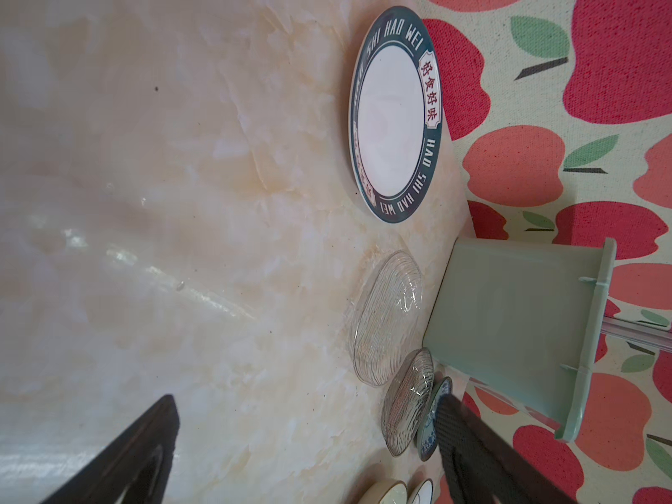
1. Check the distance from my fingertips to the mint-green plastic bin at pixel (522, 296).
43.4 cm
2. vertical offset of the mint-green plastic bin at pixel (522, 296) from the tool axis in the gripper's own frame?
down: 15.2 cm
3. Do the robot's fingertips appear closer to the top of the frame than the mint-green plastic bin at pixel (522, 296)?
no
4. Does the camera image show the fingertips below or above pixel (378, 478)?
above
